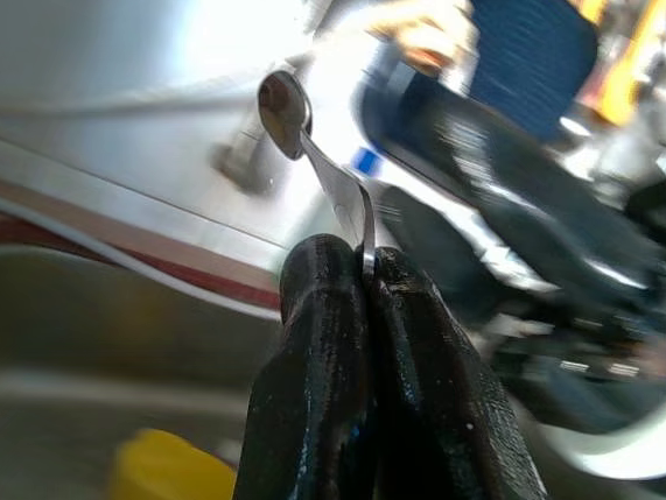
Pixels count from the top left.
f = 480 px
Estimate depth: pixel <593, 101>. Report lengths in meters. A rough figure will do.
Maybe 0.66 m.
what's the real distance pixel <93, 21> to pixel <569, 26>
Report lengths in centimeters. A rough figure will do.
Estimated: 52 cm.
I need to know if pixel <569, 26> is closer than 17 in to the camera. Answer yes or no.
no
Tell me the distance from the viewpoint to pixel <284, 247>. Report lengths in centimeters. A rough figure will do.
Pixel <284, 247> sits about 62 cm away.
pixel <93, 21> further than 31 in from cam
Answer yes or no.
no
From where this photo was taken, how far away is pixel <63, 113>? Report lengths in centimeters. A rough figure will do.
Estimated at 42 cm.
